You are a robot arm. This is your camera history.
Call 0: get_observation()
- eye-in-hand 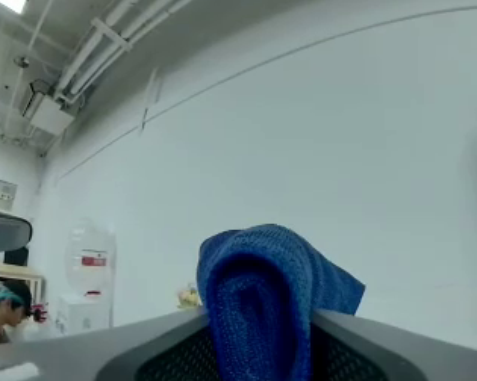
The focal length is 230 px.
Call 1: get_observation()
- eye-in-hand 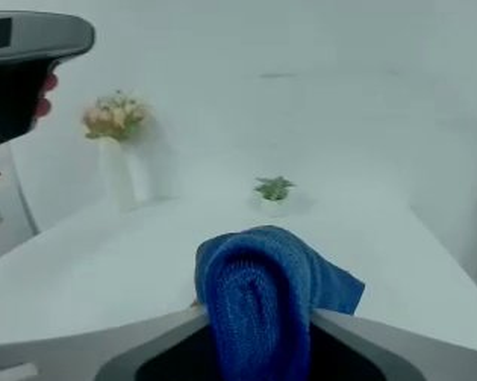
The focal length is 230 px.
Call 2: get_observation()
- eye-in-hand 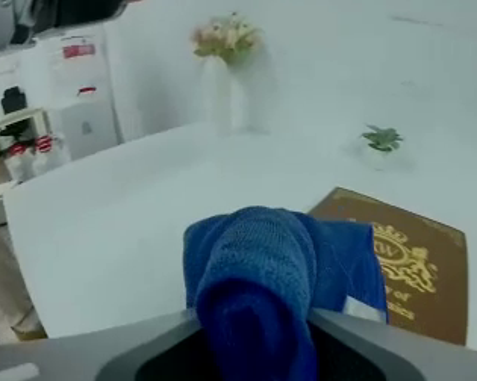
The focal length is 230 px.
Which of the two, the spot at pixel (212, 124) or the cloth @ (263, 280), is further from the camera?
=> spot at pixel (212, 124)
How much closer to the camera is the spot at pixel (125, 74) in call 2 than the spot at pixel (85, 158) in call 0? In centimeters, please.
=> 138.2
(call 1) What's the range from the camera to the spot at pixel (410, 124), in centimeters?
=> 42.1
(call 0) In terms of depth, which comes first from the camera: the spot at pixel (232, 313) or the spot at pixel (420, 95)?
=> spot at pixel (232, 313)
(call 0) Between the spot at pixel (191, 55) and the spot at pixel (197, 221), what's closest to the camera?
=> spot at pixel (197, 221)
